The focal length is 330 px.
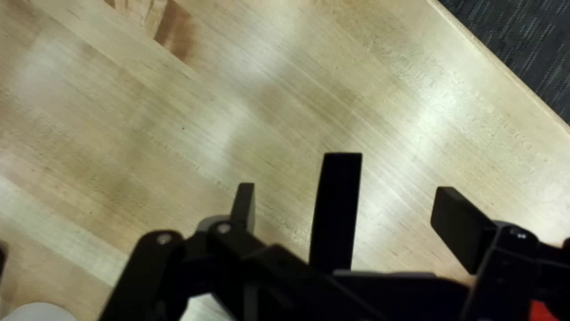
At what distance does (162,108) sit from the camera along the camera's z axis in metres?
0.215

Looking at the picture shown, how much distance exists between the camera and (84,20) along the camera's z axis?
0.203 m

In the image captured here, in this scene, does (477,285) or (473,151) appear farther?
(473,151)

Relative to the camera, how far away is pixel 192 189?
22.7 centimetres

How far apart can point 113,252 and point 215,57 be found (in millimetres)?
155

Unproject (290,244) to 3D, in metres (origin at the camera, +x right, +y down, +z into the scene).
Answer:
(0.003, 0.062, 0.238)

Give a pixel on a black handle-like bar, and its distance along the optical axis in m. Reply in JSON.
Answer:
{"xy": [335, 209], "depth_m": 0.146}

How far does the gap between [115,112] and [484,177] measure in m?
0.259

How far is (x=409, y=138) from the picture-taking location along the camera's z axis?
226mm

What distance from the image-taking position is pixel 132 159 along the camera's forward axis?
8.71 inches

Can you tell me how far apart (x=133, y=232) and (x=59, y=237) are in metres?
0.052

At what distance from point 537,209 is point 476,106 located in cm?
9.3

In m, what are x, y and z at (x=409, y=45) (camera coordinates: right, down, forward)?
(0.081, -0.075, 0.214)

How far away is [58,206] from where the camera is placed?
0.225 metres

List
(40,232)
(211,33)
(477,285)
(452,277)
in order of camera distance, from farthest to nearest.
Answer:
(452,277), (40,232), (211,33), (477,285)

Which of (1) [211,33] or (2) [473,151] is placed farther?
(2) [473,151]

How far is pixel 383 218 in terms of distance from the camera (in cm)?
23.7

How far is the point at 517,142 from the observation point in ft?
0.755
